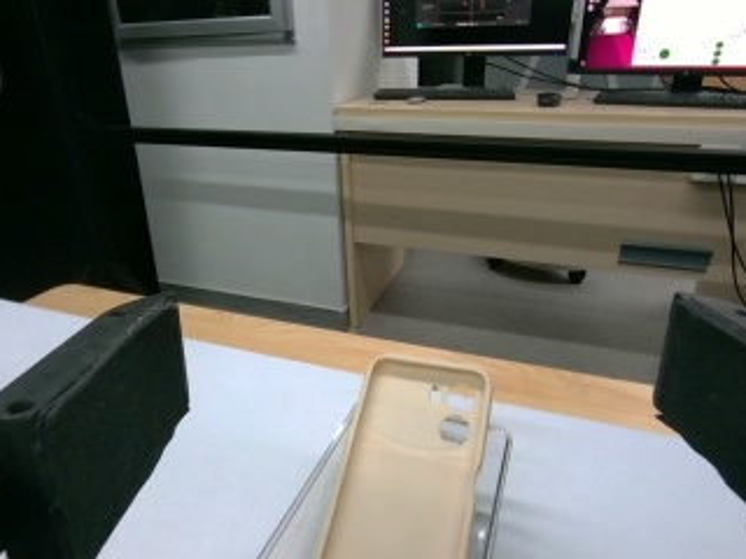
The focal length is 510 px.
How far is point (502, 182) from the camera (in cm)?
138.9
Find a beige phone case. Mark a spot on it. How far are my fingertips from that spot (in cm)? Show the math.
Where the fingertips would meet: pixel (414, 308), depth ≈ 11.2 cm
Beige phone case: pixel (404, 497), depth ≈ 28.7 cm
Ahead = object depth - fingertip depth = 28.7 - 11.2 = 17.5 cm
Right of the fingertips ≈ 0.8 cm
Down from the fingertips ≈ 11.8 cm
Straight-line distance = sqrt(ahead^2 + right^2 + down^2) = sqrt(17.5^2 + 0.8^2 + 11.8^2) = 21.1 cm
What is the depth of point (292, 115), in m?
1.480
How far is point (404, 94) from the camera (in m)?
1.573
